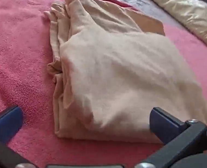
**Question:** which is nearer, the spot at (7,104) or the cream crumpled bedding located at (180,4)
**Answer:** the spot at (7,104)

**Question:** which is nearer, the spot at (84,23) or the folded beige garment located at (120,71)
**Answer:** the folded beige garment located at (120,71)

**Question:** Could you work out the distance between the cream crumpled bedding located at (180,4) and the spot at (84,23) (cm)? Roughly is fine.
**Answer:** 51 centimeters

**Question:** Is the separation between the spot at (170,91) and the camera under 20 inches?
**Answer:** yes

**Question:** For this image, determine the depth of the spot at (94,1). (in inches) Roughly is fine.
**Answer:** 12 inches

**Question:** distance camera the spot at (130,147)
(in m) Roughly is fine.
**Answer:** 0.15 meters

